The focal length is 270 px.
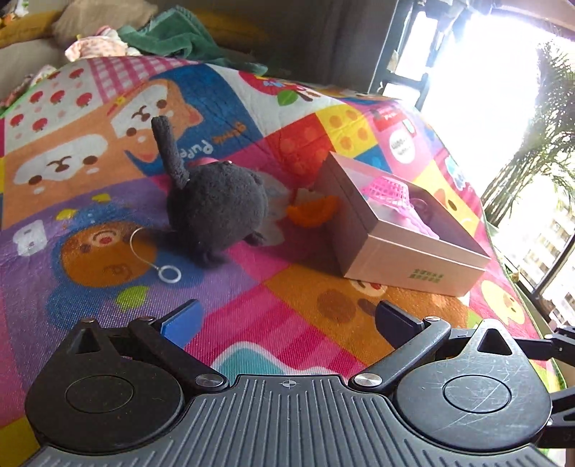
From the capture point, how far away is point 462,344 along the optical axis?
0.262 ft

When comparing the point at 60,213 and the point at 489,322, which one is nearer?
the point at 489,322

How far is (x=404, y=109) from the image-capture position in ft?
1.851

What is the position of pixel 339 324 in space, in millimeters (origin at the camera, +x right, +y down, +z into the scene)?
(41, 71, 208)

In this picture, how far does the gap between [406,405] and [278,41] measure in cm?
111.9

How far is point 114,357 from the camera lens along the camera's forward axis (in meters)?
0.062

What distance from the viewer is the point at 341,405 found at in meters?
0.052

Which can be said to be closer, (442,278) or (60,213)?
(60,213)

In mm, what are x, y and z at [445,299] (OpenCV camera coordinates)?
(198, 77, 290)

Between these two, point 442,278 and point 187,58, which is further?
point 187,58

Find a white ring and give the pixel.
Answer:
[169, 275]

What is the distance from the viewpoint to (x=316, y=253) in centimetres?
27.8

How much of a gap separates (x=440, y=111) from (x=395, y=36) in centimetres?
210.6

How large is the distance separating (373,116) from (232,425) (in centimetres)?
53.3

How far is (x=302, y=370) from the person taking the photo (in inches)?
6.42

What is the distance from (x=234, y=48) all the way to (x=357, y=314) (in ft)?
3.210

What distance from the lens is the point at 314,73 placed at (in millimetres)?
799

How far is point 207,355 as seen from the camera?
14.9 cm
